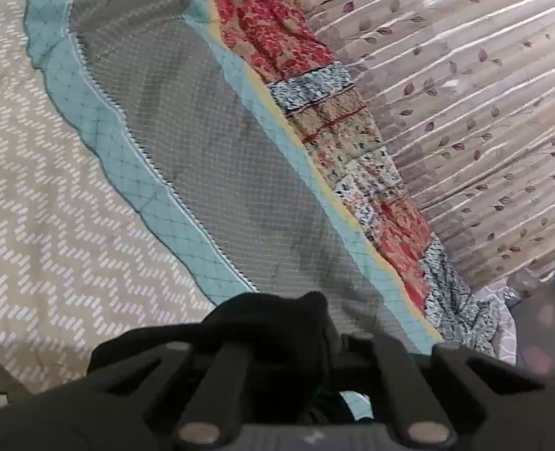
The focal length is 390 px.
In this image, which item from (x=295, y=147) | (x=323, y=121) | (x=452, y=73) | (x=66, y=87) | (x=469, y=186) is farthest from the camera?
(x=469, y=186)

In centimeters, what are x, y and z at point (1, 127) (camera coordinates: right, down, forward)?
(-31.1, -10.6, 34.1)

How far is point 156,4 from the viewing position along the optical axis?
0.565 meters

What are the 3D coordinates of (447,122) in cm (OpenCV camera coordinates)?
(60.7, -37.4, 127.0)

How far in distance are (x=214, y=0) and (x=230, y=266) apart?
1.796 ft

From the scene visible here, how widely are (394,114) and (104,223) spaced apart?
3.775 ft

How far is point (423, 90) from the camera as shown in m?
1.227

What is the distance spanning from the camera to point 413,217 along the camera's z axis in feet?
3.921

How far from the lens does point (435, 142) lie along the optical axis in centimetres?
132.3

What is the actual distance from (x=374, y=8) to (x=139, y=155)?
0.997 meters

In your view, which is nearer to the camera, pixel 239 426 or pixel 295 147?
pixel 239 426

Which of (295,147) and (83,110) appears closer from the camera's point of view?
(83,110)

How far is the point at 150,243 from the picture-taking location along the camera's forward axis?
18.24 inches

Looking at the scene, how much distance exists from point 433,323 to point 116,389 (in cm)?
98.5

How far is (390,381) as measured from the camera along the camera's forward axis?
0.244 ft

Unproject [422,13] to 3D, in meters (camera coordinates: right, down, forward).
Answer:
(0.467, -0.707, 1.085)

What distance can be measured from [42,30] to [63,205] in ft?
0.930

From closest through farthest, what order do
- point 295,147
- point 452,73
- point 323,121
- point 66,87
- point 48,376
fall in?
point 48,376, point 66,87, point 295,147, point 323,121, point 452,73

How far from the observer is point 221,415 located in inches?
2.51

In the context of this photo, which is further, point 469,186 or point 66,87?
point 469,186

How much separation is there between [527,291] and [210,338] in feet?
5.773

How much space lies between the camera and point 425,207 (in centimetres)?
145.9

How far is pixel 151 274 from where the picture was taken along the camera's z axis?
43.8 cm
